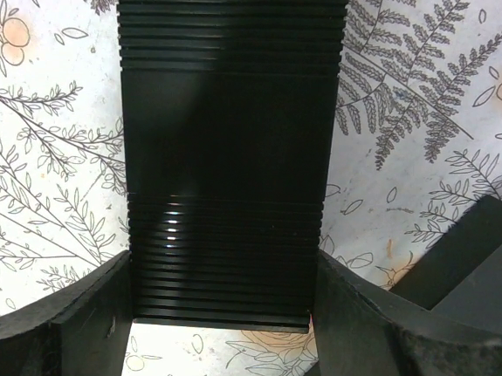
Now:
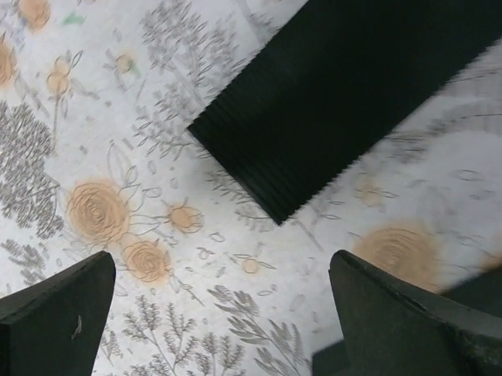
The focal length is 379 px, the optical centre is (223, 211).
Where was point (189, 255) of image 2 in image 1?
hidden
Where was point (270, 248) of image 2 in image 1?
[146, 338]
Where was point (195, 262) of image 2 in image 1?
out of view
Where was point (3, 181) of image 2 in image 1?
out of view
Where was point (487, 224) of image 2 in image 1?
[372, 236]
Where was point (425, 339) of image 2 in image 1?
on the gripper
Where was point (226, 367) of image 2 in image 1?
out of view
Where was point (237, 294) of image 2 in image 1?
out of view
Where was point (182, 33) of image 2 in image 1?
out of view
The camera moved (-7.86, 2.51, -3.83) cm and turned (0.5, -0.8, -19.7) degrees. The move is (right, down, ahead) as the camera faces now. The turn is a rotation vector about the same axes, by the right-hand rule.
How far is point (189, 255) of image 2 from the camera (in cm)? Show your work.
In image 1: hidden, so can't triangulate
Depth: about 22.7 cm
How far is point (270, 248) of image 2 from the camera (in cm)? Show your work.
In image 1: (146, 338)
Lens distortion: small
Corrected for the turn = (146, 338) rotated by (-0.5, 0.8, 19.7) degrees = (112, 309)
Disparity in x = 112 - 270 = -158 px
Pixels from centre = 112 - 223 = -111 px
Depth = (focal length * move right - pixels from centre * move ahead) / disparity = (379 * (-7.86) - (-111) * (-3.83)) / (-158) = (-2978.94 - 425.13) / (-158) = -3404.07 / (-158) = 21.5 cm
